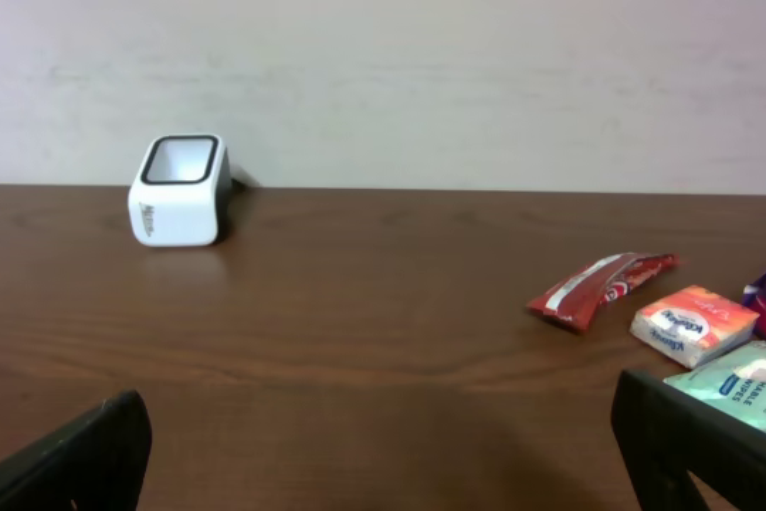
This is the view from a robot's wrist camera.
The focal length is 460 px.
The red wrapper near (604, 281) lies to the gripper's right.
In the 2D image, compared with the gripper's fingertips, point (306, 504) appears lower.
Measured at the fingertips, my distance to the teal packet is 30.1 cm.
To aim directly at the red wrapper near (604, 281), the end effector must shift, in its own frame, down.
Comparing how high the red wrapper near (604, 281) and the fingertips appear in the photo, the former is higher.
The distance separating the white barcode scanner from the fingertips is 41.8 cm.
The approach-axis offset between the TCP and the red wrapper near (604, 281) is 26.9 cm.
